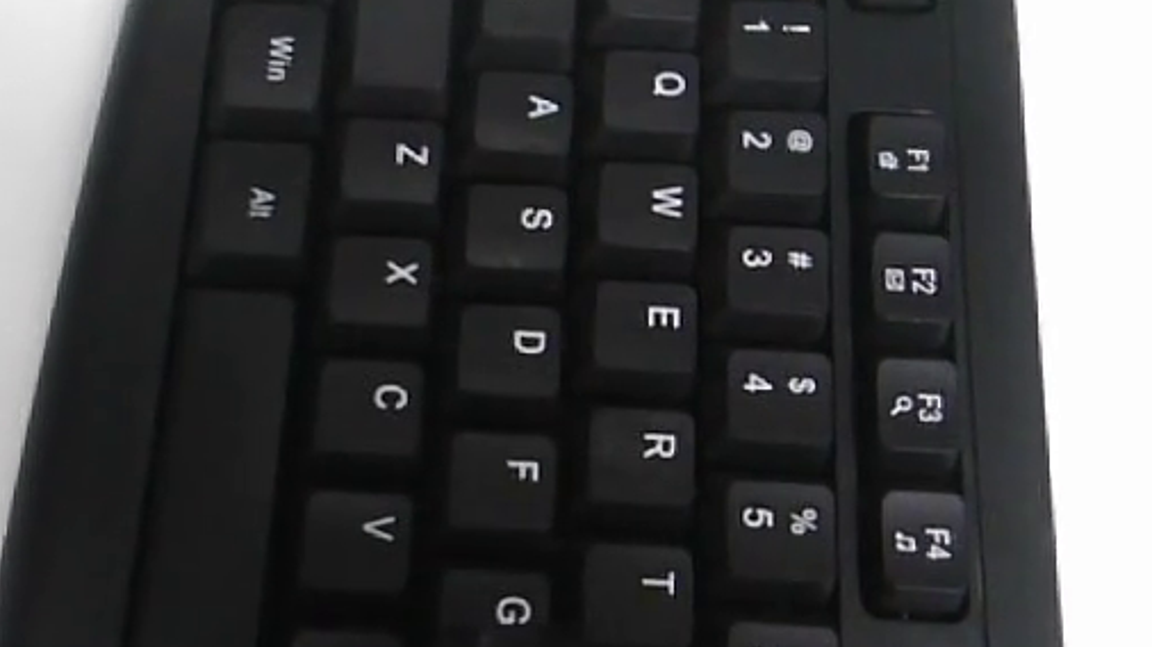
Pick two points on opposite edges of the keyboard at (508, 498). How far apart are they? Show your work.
True span ≈ 14.4 cm
Endpoints: (17, 498), (1048, 498)
Span in pixels = 1048 − 17 = 1031 px
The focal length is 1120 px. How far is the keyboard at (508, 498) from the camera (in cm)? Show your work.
Depth = focal length × true span / span in pixels = 1120 × 14.4 / 1031 = 15.6 cm
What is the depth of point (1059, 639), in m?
0.152
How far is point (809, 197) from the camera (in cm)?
16.4
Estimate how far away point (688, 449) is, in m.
0.155
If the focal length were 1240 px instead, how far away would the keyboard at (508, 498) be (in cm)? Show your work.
Depth = focal length × true span / span in pixels = 1240 × 14.4 / 1031 = 17.3 cm
